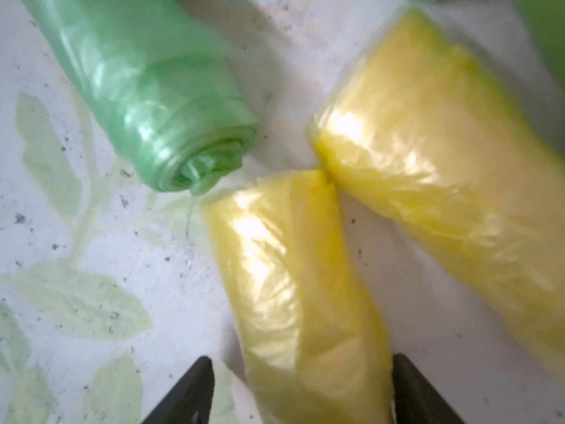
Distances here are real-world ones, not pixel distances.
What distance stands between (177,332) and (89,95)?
8.1 centimetres

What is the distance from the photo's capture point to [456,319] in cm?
8.8

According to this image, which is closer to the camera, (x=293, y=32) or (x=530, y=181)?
(x=530, y=181)

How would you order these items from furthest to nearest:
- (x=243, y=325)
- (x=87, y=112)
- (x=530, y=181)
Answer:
(x=87, y=112), (x=243, y=325), (x=530, y=181)

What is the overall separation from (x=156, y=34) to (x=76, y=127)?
0.206 feet

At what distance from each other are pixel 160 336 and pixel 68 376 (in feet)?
0.16

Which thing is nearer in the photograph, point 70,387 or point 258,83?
point 258,83

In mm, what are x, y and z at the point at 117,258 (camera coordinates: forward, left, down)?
(109, 64, 17)

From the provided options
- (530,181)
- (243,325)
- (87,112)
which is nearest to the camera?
(530,181)

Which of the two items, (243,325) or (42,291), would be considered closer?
(243,325)

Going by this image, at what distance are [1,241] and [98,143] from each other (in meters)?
0.06

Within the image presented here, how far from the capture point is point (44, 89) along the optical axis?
107 millimetres

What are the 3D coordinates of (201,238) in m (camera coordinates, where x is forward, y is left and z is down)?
(0.102, 0.030, 0.010)

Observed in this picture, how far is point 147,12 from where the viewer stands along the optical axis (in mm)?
67

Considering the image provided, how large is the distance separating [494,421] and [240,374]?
9.4cm

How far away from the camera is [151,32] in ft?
0.22

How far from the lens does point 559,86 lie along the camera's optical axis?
0.07 meters

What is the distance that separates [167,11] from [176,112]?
0.092ft

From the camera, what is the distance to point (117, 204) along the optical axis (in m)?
0.11

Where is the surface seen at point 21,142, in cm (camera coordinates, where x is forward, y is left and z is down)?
(11.1, 10.1, -2.5)

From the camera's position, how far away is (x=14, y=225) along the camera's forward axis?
11.5 centimetres

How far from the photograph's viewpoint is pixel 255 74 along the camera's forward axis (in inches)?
3.61

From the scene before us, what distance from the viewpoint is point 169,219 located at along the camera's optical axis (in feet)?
0.34
